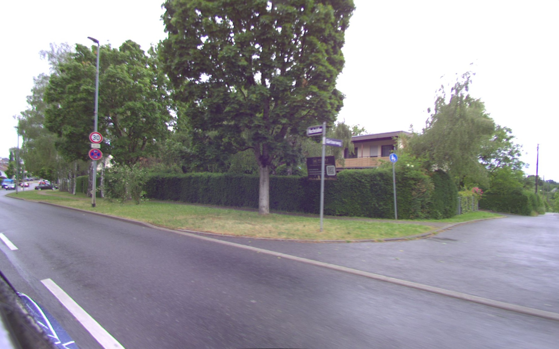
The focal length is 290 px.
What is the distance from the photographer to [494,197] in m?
33.8

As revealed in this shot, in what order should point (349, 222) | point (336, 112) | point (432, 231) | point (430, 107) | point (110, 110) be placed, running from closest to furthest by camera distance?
point (432, 231)
point (336, 112)
point (349, 222)
point (430, 107)
point (110, 110)

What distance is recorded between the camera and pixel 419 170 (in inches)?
598

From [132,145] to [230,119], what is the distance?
12719 millimetres

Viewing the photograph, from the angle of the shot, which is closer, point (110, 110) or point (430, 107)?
point (430, 107)

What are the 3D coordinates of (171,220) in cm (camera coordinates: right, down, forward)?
(-386, 169, 1078)

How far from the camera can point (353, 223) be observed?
10.9 metres

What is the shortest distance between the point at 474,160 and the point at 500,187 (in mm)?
25190

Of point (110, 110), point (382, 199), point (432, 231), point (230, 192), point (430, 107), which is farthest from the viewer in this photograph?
point (110, 110)

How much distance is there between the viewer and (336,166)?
14.6 m

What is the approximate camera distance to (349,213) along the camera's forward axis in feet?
47.6

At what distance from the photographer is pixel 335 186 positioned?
48.1 feet

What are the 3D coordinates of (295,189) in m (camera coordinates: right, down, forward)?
(1.12, 0.87, 16.21)

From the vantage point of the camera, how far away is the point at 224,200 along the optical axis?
798 inches

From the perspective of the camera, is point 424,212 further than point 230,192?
No

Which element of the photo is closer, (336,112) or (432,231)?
(432,231)

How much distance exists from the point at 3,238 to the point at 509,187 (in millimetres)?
43472

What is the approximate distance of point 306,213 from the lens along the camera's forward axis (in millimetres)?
15677

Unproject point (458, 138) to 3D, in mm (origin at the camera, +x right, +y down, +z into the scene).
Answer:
(9417, -1743, 14882)

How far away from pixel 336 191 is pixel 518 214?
97.3 feet

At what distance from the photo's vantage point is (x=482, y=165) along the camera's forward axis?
14445 millimetres

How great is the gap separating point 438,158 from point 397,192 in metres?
2.93

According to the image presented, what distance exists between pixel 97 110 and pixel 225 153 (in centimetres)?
1198
